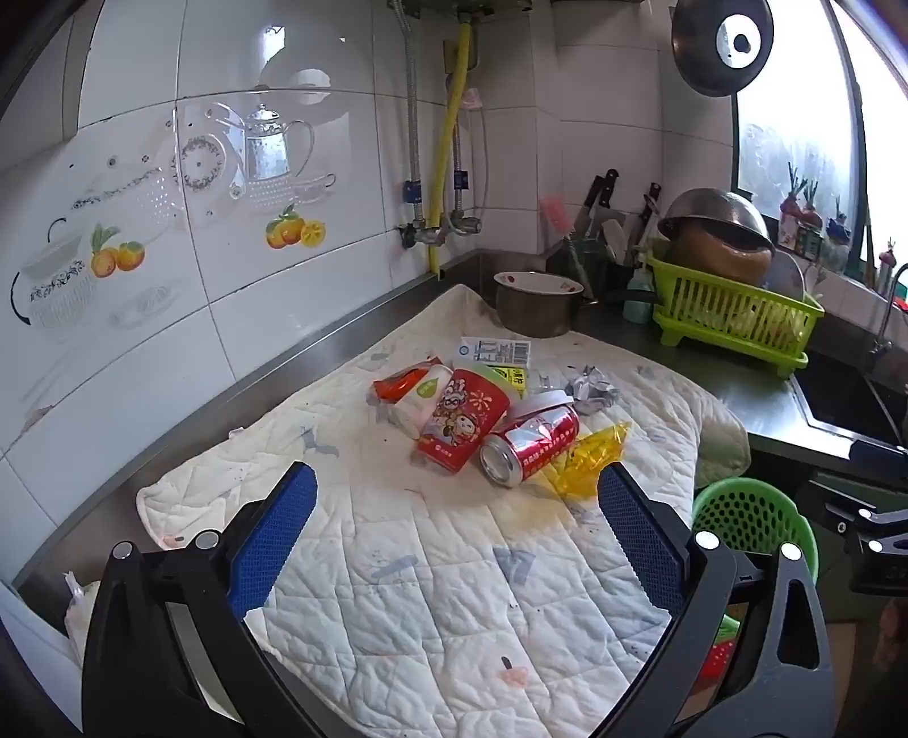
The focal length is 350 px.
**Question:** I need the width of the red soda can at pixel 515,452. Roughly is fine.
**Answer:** 58 millimeters

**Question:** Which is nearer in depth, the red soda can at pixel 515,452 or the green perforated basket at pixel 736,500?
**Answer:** the red soda can

